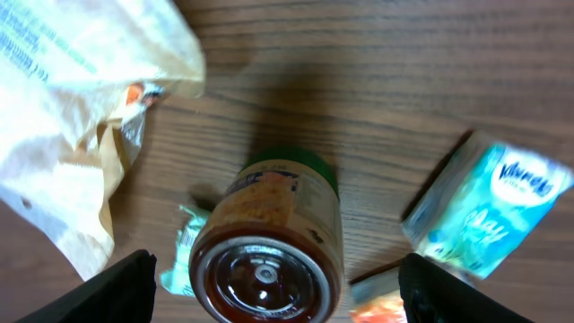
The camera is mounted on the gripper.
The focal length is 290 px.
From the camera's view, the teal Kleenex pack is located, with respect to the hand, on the right.
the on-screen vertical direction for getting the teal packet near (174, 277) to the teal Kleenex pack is up
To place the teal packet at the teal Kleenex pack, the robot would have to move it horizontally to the right in the image.
